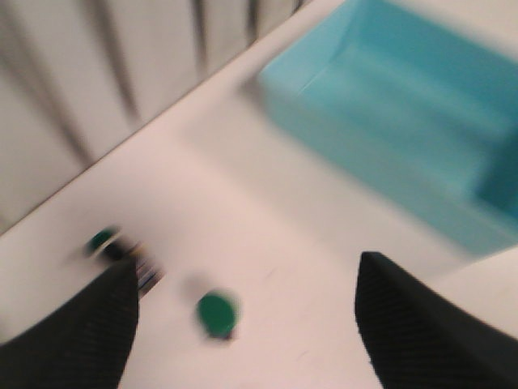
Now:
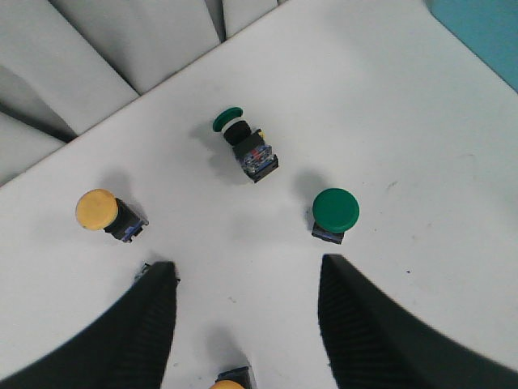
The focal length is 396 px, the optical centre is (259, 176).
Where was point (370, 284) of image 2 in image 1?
on the gripper
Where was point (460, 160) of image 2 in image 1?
[322, 236]
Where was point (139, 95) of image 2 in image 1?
[3, 232]
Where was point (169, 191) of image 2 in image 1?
hidden
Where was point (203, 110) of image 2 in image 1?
[76, 235]
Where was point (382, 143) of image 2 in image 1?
[255, 234]
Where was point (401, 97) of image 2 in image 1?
[263, 190]
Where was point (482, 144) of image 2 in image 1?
[337, 219]
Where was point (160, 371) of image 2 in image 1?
on the gripper
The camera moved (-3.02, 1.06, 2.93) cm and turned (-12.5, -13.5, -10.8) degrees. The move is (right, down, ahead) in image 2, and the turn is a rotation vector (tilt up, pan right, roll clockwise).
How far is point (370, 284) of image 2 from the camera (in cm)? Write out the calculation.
In image 1: it moves with the camera, so can't triangulate
Estimated depth ≈ 9.2 cm
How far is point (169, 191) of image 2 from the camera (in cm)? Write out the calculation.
In image 1: hidden, so can't triangulate
Estimated depth ≈ 43.5 cm
